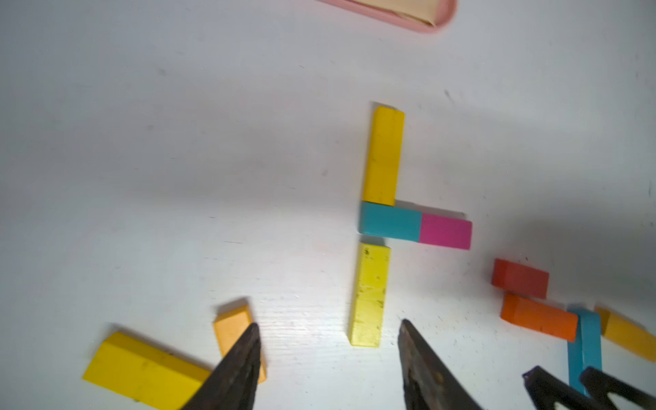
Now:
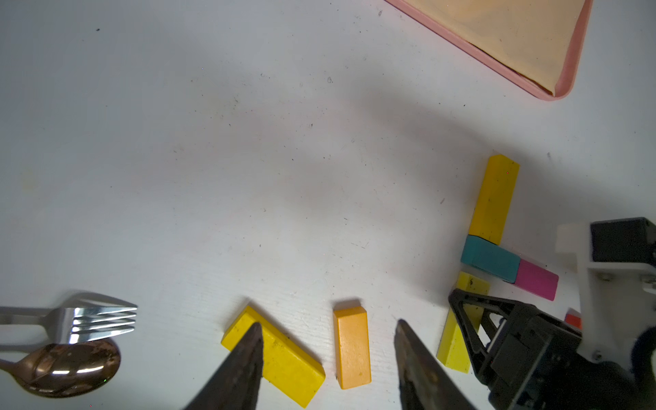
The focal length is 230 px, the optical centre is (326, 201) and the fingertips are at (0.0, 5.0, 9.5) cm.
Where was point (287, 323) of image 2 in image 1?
[166, 339]
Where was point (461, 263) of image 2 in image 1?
[358, 233]
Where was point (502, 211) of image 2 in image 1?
[391, 168]
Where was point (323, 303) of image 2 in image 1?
[204, 310]
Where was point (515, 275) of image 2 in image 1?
[419, 233]
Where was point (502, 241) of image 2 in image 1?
[398, 200]
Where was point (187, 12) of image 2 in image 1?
out of view
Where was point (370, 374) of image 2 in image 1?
[267, 370]
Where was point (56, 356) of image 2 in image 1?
out of view
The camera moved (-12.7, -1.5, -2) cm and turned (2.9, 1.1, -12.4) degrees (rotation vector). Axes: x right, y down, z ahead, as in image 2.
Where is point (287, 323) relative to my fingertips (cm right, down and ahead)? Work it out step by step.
Match in image 1: (166, 339)
Lens distortion: small
Without the rotation = (166, 339) rotated by (-2.9, -1.1, 12.4) degrees = (126, 317)
Shift in x = 126 - 287 = -161 px
Pixels from centre = 126 - 326 = -200 px
Depth = (focal length · move right - pixels from centre · move ahead) / shift = (230 · (-12.7) - (-200) · (-2)) / (-161) = (-2921 - 400) / (-161) = -3321 / (-161) = 20.6 cm
Right of the camera ≈ -3.5 cm
Down from the camera ≈ 10.3 cm
From the fingertips = (right, down, depth) - fingertips = (-3.5, 10.3, 20.6) - (0.0, 5.0, 9.5) = (-3.5, 5.3, 11.1) cm
Between the fingers? no
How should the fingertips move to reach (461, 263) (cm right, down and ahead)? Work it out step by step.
Match in image 1: (358, 233)
Lens distortion: small
Without the rotation = (358, 233) rotated by (-2.9, -1.1, 12.4) degrees = (345, 251)
Shift in x = 345 - 461 = -116 px
Pixels from centre = 345 - 326 = 19 px
Depth = (focal length · move right - pixels from centre · move ahead) / shift = (230 · (-12.7) - 19 · (-2)) / (-116) = (-2921 - (-38)) / (-116) = -2883 / (-116) = 24.9 cm
Right of the camera ≈ 14.6 cm
Down from the camera ≈ 6.3 cm
From the fingertips = (right, down, depth) - fingertips = (14.6, 6.3, 24.9) - (0.0, 5.0, 9.5) = (14.6, 1.3, 15.4) cm
Between the fingers? no
